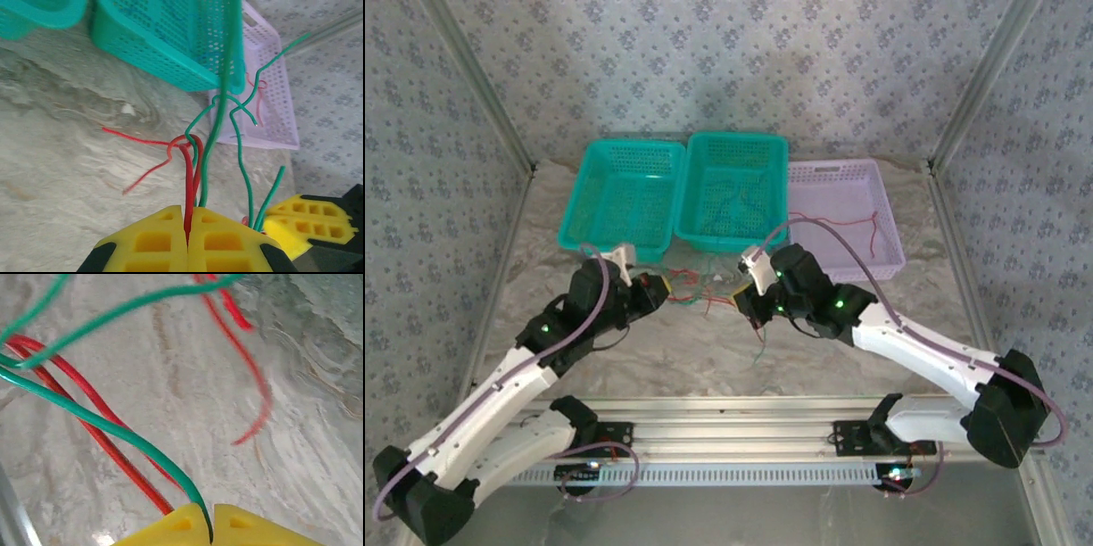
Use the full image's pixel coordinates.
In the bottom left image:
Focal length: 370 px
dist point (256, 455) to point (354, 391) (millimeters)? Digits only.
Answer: 90
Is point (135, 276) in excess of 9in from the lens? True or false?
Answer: True.
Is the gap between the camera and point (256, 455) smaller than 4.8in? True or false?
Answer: False.
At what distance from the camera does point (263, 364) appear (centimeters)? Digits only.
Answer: 31
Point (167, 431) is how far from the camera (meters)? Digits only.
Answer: 0.31
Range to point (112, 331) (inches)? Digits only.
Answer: 15
